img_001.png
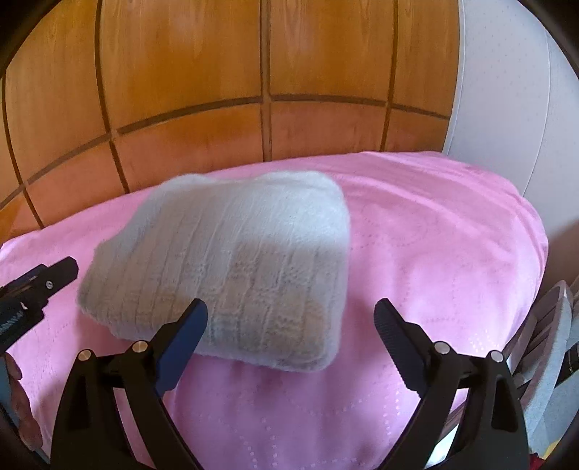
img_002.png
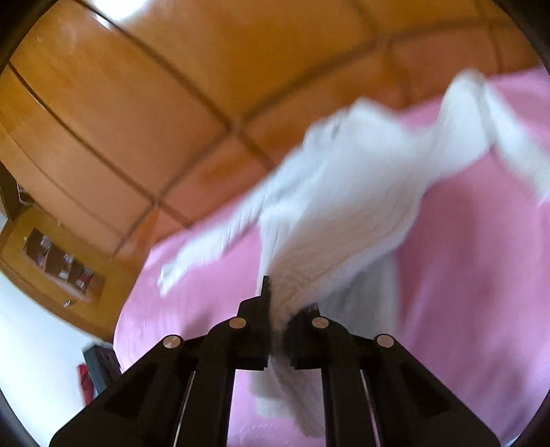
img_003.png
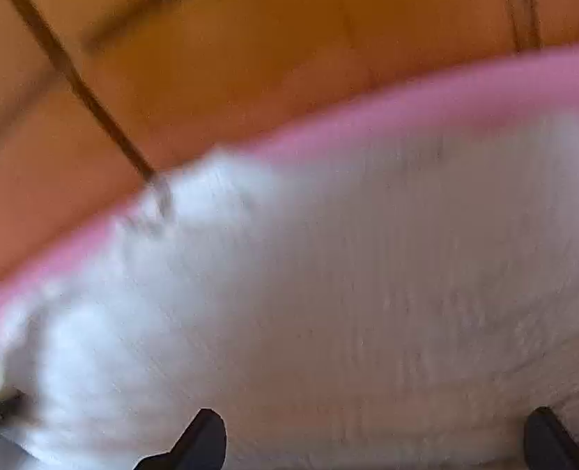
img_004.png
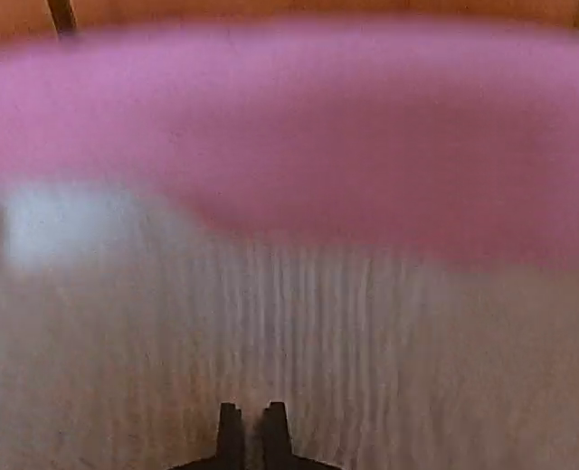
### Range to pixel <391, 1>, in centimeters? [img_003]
28.0 cm

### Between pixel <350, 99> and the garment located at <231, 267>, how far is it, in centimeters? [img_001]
53.1 cm

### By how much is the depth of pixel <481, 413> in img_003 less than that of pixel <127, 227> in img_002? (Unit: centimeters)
63.0 cm

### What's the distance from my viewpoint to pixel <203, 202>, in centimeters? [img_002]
61.3 cm

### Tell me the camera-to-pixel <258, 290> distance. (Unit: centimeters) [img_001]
12.9 cm

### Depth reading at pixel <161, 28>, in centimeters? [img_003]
30.4 cm

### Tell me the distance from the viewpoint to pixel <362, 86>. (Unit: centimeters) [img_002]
31.6 cm

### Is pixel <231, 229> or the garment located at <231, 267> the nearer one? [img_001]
The garment located at <231, 267>

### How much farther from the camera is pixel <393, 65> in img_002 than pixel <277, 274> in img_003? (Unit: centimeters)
3.8 cm

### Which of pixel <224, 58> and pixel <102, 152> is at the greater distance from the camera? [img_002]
Pixel <102, 152>

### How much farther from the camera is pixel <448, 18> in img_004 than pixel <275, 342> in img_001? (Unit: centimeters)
23.4 cm

